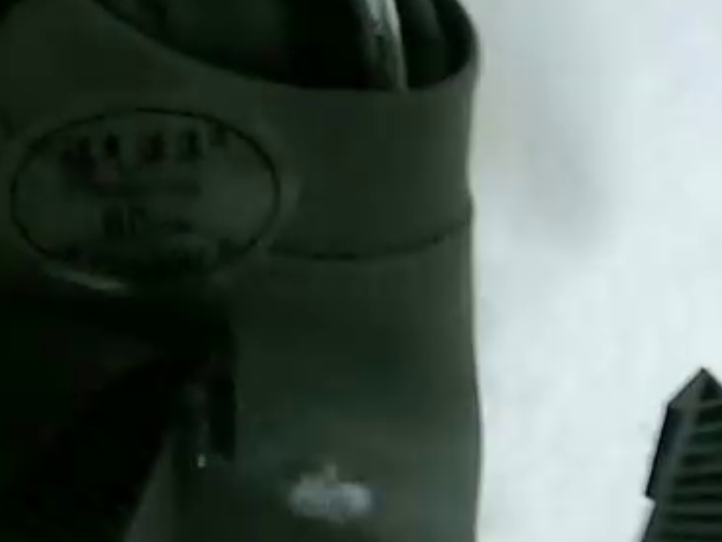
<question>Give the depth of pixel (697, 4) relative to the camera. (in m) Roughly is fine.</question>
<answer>0.13 m</answer>
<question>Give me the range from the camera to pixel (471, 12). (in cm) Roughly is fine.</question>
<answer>13 cm</answer>
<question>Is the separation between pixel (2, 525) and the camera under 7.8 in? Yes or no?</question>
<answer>Yes</answer>
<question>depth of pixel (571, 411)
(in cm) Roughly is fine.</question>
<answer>15 cm</answer>
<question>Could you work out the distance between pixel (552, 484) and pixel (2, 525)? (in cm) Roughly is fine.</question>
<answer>9 cm</answer>
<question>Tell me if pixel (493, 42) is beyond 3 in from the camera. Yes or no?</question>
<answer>Yes</answer>
